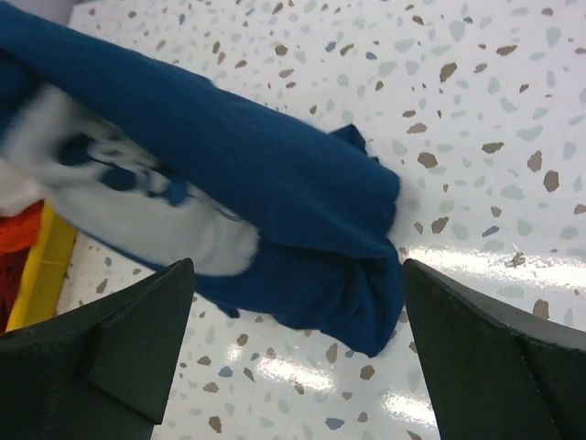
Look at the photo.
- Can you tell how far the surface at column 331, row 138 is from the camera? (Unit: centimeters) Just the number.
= 31.8
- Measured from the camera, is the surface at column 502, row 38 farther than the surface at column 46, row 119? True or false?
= True
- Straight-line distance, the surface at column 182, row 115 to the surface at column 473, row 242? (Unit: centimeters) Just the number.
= 28.0
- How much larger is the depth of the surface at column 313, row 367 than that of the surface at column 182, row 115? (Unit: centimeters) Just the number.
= 14.1
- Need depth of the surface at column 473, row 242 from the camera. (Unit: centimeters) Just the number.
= 34.2
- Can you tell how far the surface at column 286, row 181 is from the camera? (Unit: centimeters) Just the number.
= 27.4
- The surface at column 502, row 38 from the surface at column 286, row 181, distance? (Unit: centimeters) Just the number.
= 29.1
